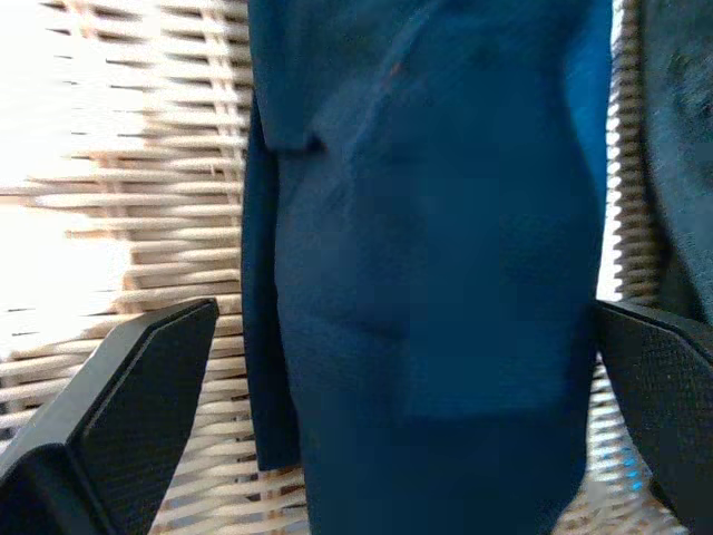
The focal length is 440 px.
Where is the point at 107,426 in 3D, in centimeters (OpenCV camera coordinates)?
(-3.7, 2.3, 6.5)

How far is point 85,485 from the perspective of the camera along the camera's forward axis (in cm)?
6.2

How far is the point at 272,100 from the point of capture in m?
0.118

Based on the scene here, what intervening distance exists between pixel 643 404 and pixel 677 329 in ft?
0.061

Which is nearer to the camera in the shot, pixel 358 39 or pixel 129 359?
pixel 129 359

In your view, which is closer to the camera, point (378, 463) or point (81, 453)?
point (81, 453)

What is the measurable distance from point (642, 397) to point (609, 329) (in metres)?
0.017

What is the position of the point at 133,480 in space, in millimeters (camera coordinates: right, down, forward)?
(-37, 35, 72)

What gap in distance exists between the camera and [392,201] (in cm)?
11.0

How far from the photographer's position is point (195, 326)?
94 mm

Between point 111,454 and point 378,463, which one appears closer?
point 111,454

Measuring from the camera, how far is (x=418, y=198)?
0.110 m

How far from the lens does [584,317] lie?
11.8 centimetres

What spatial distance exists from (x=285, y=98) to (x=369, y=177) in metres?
0.033

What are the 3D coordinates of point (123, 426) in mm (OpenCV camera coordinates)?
(-37, 25, 69)

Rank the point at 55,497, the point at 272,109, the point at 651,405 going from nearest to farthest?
the point at 55,497 < the point at 651,405 < the point at 272,109

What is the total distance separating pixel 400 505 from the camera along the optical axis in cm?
11.3

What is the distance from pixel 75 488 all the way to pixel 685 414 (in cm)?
10.0

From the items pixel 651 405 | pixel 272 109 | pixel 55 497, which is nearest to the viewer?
pixel 55 497

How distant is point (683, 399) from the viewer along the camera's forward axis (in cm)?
7.7

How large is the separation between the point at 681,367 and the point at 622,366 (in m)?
0.018

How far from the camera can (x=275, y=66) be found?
0.116m
